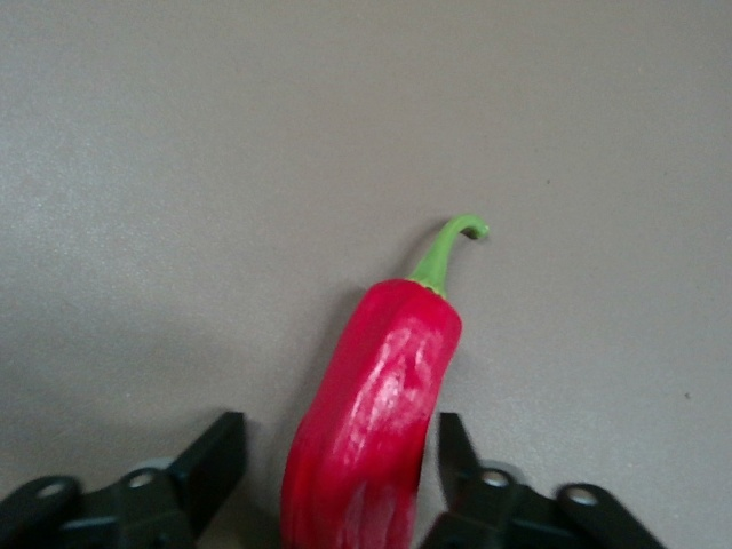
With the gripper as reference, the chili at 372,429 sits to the right.
